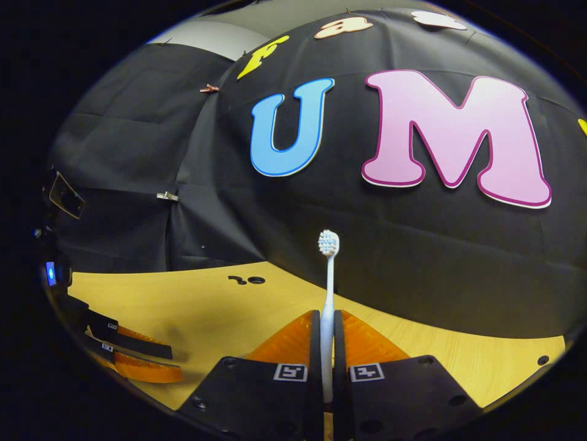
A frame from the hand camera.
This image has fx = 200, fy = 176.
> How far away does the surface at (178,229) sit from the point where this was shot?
787 mm.
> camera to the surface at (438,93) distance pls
205 mm.
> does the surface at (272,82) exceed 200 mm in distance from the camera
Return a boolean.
True
